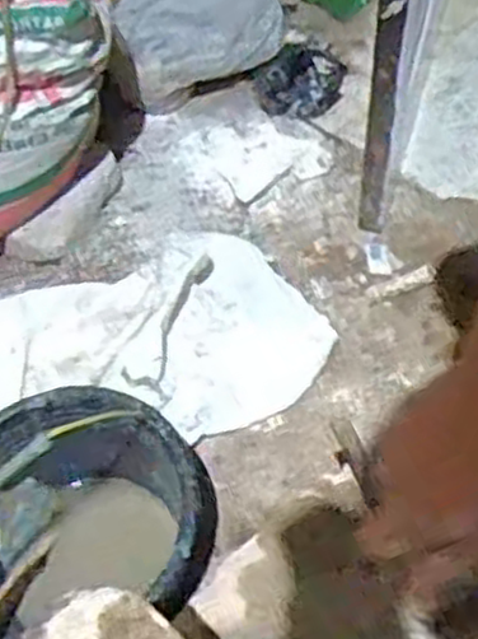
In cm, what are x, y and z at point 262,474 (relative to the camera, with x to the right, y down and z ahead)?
(2.9, 19.4, 118.2)

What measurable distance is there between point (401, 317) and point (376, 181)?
0.193 m

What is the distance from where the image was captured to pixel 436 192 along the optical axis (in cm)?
141.5

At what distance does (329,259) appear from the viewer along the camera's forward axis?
1.366 metres

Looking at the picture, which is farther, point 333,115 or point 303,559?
point 333,115

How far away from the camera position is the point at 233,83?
1.506m

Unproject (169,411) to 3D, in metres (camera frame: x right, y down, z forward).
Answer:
(-0.089, 0.118, 1.191)

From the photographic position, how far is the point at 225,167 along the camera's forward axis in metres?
1.457

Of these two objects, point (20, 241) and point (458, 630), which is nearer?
point (458, 630)

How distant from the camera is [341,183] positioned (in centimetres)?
142.8

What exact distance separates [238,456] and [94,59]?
532 mm

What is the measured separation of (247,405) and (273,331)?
0.125 metres

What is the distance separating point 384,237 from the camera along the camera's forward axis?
4.502 feet

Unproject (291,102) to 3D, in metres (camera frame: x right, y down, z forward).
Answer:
(0.085, -0.351, 1.497)

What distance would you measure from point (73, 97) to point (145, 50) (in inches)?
11.08

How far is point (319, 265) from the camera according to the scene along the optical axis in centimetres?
136.6

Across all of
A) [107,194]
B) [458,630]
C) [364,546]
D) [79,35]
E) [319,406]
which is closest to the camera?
[458,630]

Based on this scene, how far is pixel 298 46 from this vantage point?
5.023 feet

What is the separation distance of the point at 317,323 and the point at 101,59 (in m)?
0.458

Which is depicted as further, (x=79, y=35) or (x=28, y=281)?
(x=28, y=281)

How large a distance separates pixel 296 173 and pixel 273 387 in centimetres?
38.2

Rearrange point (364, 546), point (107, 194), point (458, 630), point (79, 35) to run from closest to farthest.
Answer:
1. point (458, 630)
2. point (364, 546)
3. point (79, 35)
4. point (107, 194)

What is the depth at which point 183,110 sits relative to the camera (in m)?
1.498
